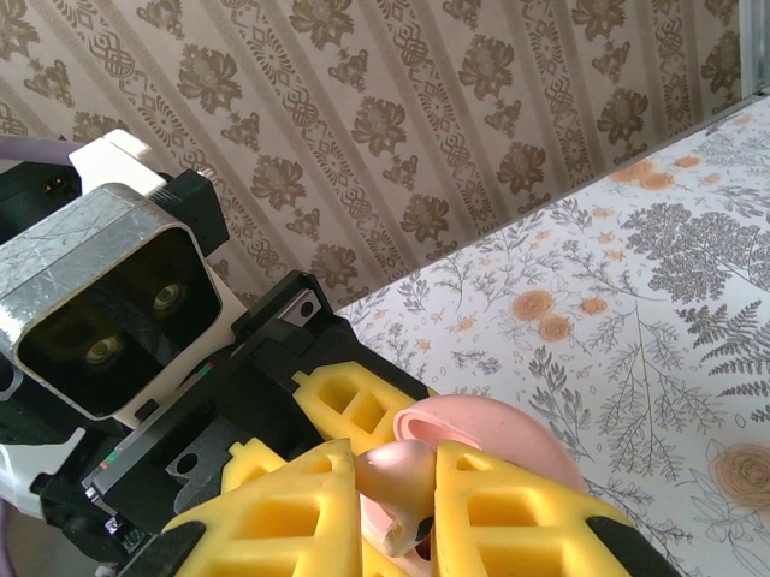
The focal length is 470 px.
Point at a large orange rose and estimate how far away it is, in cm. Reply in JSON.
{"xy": [531, 307], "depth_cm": 44.6}
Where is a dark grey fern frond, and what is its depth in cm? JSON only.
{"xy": [750, 390], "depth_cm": 30.1}
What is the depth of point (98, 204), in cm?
10.1
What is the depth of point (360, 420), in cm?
13.1
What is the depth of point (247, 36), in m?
0.492
